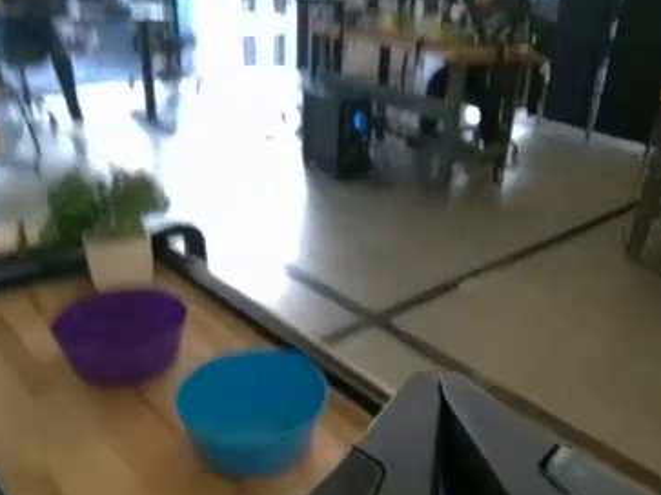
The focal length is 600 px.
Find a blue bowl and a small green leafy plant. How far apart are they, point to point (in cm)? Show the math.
Blue bowl: at (248, 399), depth ≈ 51.0 cm
Small green leafy plant: at (99, 204), depth ≈ 59.4 cm
Gap across the image ≈ 25.0 cm
Depth gap = 59.4 - 51.0 = 8.4 cm
Distance = √(gap across the image² + depth gap²) = √(25.0² + 8.4²) = 26.4 cm
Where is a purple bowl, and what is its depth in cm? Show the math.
Location: (119, 326)
Edges: (55, 337), (181, 337)
Size in the image = 181 - 55 = 126 px
Physical size ≈ 11.2 cm
Depth = focal length · physical size / size in the image = 600 · 11.2 / 126 = 53.3 cm
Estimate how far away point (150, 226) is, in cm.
72.1
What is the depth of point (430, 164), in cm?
388.8
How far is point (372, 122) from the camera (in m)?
3.738
